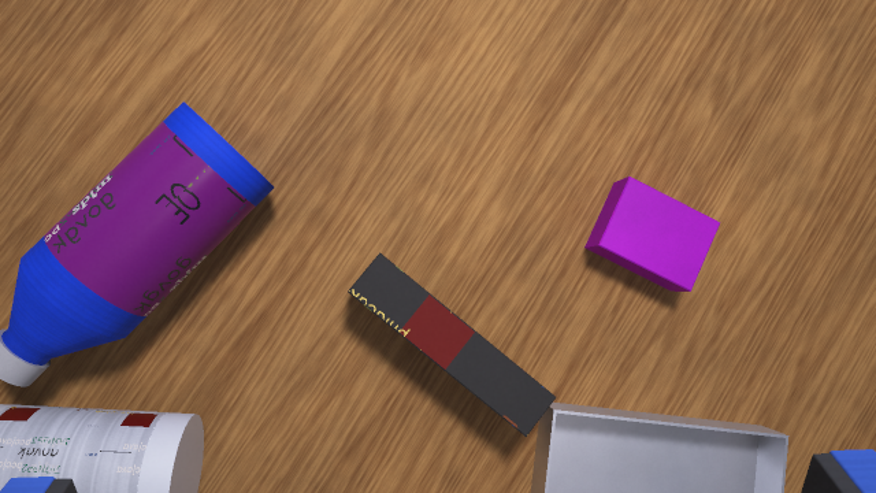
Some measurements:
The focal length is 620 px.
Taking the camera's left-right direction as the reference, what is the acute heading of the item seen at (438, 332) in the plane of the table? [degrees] 39
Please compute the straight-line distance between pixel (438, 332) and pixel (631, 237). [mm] 133
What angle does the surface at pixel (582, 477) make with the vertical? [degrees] 90
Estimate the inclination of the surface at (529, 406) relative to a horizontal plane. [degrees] 0
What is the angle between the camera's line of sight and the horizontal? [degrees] 83
